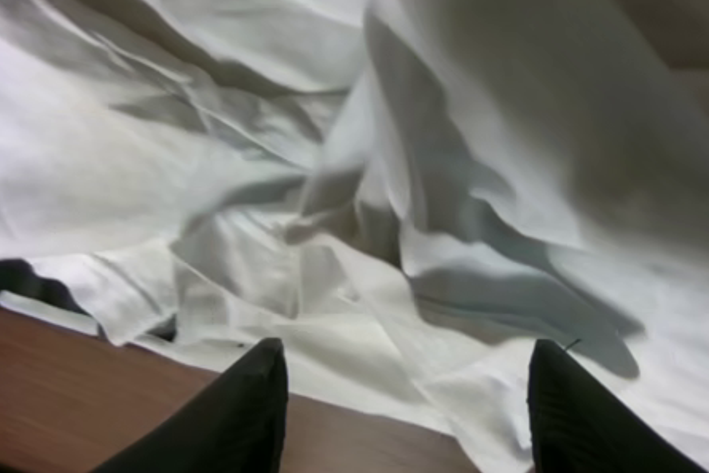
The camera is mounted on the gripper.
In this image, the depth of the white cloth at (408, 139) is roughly 12.2 centimeters.
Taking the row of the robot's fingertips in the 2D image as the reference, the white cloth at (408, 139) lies above it.
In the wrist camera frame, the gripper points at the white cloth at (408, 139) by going up.
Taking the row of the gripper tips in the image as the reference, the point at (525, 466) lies below it.
